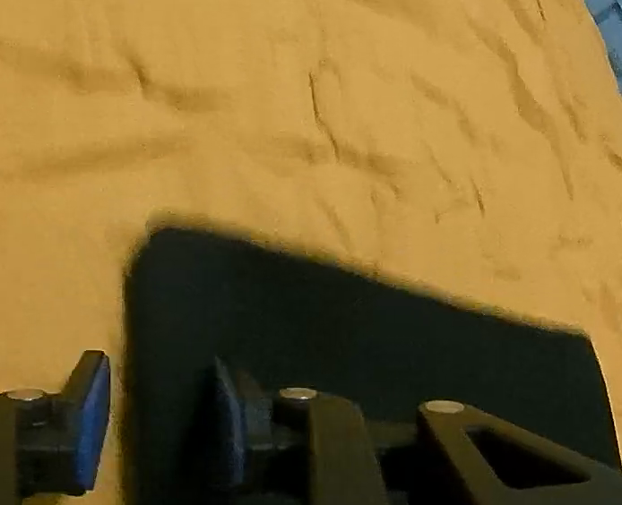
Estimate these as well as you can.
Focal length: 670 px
* **lens-to-pixel <416, 39> distance (meters):** 0.426
* **pixel <348, 490> depth (meters):** 0.080
* **lens-to-pixel <345, 0> distance (meters):** 0.394
* **pixel <409, 176> range from camera (meters):** 0.341
* **depth excess of pixel <333, 55> over pixel <312, 170> (meters):** 0.059
* **pixel <84, 282> distance from viewpoint (meters):** 0.185
* **pixel <409, 176>–pixel <345, 0> distance (meters):** 0.130
* **pixel <84, 282>–pixel <333, 55> distance (meters):** 0.218
